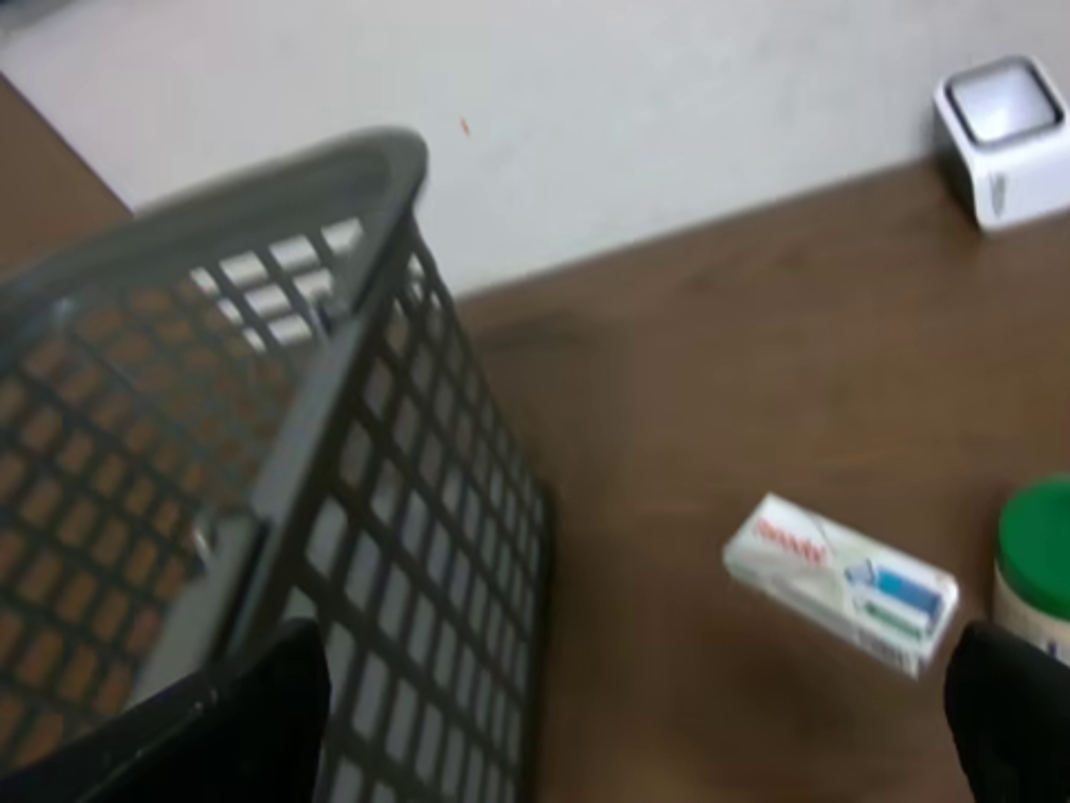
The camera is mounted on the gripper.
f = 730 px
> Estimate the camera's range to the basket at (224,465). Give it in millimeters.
About 478mm
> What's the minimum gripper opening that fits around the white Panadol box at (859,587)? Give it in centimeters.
About 5.3cm
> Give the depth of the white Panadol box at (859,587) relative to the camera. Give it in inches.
About 15.2in
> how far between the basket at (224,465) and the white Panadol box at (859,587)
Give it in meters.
About 0.407m
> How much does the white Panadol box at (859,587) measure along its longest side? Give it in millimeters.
About 123mm
